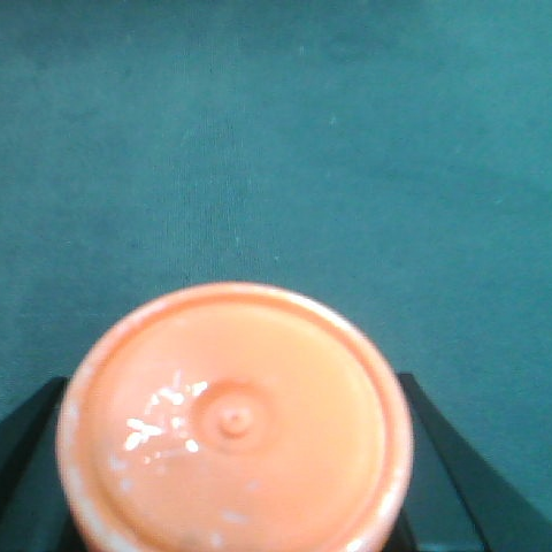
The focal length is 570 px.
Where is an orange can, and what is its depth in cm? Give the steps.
Position in the image: (234, 419)
Endpoints: (60, 417), (408, 417)
Apparent span = 408 - 60 = 348 px
Real span ≈ 5.2 cm
Distance from the camera = focal length · real span / apparent span = 570 · 5.2 / 348 = 8.5 cm
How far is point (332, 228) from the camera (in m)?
0.493
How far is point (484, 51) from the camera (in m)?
0.631
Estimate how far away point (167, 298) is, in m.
0.098
